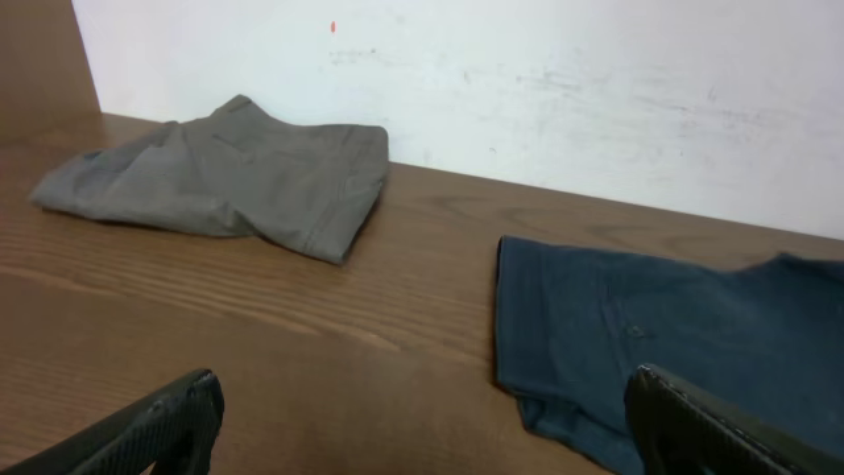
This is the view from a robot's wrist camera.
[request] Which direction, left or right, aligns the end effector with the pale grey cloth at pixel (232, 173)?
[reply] Left!
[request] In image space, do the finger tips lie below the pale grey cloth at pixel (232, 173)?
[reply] Yes.
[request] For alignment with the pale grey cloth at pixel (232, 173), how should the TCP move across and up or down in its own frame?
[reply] The gripper should go 8.2 inches to the left and 2.7 inches down.
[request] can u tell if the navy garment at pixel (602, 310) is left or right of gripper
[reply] The answer is right.
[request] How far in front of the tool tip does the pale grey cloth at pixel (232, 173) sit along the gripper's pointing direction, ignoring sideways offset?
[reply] I'd say 14.9 inches.
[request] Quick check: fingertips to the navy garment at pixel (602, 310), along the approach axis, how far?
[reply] About 9.1 inches, forward only.
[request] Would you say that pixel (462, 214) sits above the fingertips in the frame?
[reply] Yes.
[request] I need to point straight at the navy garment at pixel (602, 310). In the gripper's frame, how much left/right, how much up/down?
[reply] To center the navy garment at pixel (602, 310) on the tool axis, the gripper moves 6.0 inches to the right and 5.7 inches down.
